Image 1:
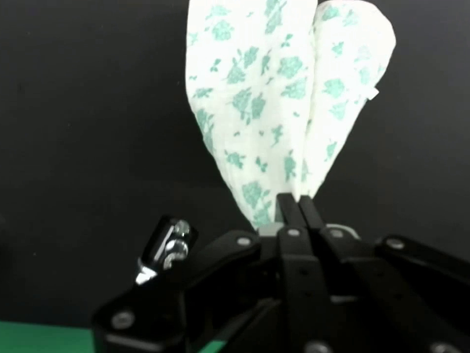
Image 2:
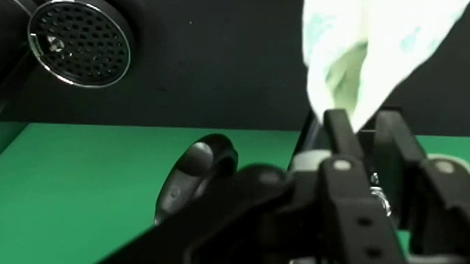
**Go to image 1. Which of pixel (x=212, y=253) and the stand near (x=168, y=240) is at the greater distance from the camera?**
The stand near (x=168, y=240).

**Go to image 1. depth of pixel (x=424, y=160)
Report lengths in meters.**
0.413 m.

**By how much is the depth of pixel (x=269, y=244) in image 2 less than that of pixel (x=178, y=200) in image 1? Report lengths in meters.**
0.292 m.

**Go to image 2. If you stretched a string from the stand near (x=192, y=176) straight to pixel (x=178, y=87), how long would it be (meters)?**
0.229 m.

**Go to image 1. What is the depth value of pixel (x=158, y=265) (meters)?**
0.260 m.

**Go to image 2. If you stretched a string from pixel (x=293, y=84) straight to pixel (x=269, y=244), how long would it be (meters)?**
0.384 m.

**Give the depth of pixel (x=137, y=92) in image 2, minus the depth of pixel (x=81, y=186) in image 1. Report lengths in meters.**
0.134 m.

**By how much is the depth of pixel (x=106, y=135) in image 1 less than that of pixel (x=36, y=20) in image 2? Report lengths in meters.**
0.074 m.

